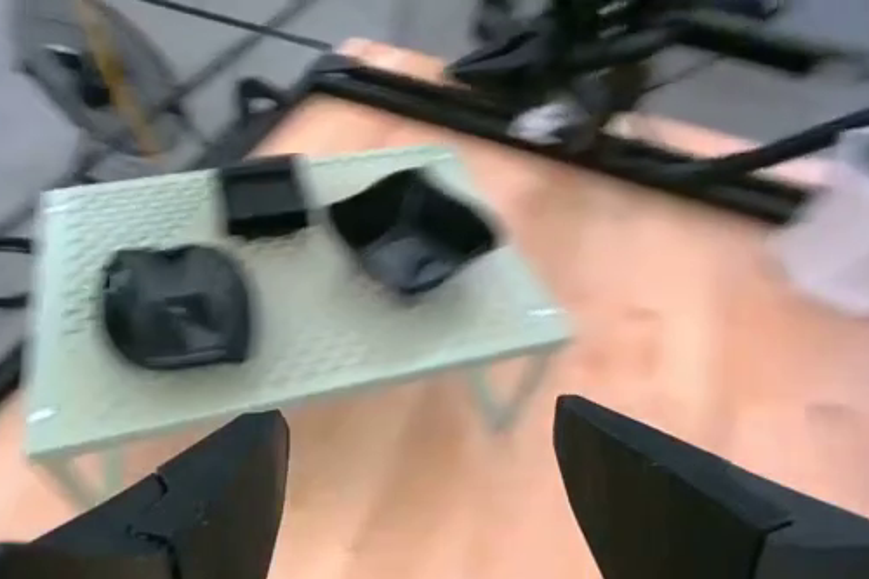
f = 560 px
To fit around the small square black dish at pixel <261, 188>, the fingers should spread 5 cm.
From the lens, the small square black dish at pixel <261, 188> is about 38 cm away.
